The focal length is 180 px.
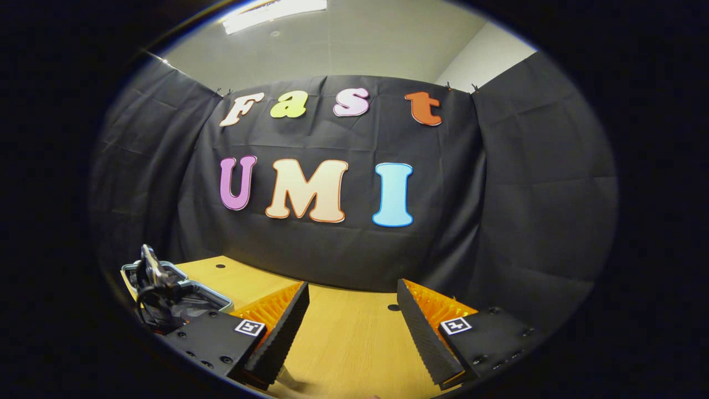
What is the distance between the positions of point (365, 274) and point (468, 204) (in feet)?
1.987

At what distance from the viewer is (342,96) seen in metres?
0.814

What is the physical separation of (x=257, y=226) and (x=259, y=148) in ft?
1.466

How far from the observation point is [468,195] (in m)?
0.736

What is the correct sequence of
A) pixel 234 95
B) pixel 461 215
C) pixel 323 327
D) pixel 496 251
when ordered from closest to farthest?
pixel 323 327
pixel 496 251
pixel 461 215
pixel 234 95

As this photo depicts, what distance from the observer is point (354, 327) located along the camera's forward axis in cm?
44.3

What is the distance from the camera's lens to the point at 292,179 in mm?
756

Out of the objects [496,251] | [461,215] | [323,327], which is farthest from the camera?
[461,215]

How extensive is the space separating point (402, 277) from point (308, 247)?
448 mm

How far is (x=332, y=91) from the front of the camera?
82.0cm

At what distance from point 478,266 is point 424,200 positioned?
480mm

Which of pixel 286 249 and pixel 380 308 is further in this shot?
pixel 286 249

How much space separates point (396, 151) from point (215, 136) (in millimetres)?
1138

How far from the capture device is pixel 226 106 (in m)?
0.867

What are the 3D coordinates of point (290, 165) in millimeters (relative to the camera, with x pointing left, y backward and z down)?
(296, -765, -203)

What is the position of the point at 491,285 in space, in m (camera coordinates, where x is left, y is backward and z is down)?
(-0.611, -0.537, 0.414)

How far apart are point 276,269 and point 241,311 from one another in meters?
0.790

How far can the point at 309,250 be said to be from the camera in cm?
73.6

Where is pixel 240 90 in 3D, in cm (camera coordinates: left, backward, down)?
(90.3, -89.0, -101.6)

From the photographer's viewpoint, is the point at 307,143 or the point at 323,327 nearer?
the point at 323,327

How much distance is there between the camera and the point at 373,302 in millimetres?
624

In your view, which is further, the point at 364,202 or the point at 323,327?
the point at 364,202

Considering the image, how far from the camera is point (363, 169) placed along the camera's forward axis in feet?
2.479
